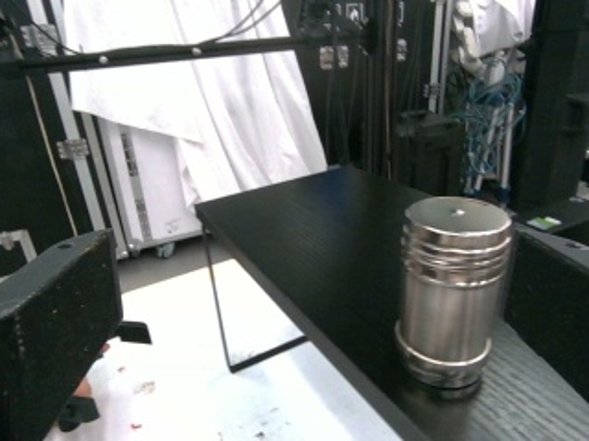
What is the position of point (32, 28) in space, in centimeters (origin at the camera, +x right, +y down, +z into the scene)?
(-101.3, -74.3, 148.0)

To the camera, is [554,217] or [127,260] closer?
[554,217]

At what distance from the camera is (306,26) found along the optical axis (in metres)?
1.257

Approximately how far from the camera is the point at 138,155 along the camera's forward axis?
182.9cm

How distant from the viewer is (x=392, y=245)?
311 mm

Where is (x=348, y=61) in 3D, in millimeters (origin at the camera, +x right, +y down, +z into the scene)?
(275, -816, 2062)

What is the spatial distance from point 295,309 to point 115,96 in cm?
172.0

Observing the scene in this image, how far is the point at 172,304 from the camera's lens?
0.624m

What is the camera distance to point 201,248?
216.2 centimetres

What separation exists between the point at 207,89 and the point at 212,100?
0.176 feet

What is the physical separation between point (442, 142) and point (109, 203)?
1648 mm

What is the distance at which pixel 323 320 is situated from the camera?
0.761ft

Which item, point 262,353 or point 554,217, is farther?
point 554,217

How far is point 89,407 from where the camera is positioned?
0.328 metres

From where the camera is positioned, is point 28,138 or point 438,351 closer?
point 438,351

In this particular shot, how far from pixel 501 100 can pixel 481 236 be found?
92.99 inches

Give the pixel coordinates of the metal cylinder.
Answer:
(450, 291)

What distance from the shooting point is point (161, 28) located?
1.651 metres
